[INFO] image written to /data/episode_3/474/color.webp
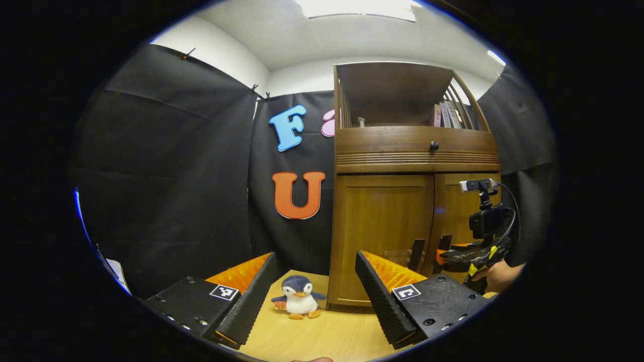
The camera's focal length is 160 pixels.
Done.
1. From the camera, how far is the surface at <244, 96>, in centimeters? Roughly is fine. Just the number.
82
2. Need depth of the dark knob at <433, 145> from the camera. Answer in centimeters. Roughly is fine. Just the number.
33
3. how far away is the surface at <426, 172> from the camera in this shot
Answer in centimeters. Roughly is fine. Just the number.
35
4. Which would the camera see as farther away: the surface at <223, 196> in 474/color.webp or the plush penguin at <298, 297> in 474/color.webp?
surface at <223, 196> in 474/color.webp
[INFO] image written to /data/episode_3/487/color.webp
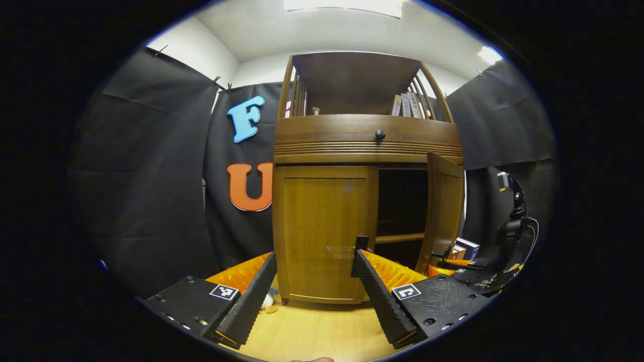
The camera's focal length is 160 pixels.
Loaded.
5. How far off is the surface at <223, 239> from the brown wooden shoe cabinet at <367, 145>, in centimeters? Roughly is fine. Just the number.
96
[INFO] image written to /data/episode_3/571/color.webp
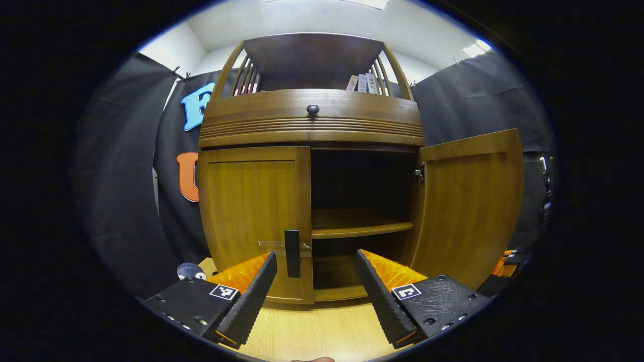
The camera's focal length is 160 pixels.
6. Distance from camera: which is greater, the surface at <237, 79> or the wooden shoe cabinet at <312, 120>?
surface at <237, 79>
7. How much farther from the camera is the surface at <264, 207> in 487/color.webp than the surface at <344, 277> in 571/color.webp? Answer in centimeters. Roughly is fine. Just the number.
35
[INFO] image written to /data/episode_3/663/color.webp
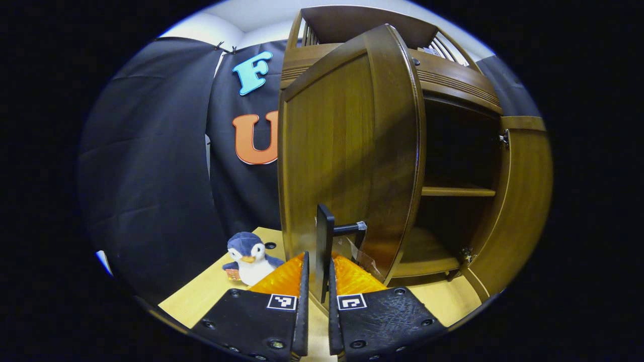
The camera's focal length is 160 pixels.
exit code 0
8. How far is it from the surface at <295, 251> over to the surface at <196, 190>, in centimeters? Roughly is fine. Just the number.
62
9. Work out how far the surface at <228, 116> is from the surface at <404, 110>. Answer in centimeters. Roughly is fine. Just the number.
86
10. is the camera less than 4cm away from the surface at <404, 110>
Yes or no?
no
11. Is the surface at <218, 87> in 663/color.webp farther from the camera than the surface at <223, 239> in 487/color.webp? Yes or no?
no
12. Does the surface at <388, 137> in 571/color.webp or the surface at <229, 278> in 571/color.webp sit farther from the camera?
surface at <388, 137> in 571/color.webp
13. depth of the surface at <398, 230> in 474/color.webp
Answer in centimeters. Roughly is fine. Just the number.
36
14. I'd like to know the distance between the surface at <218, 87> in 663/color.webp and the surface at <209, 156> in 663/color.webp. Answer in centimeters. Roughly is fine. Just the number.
46
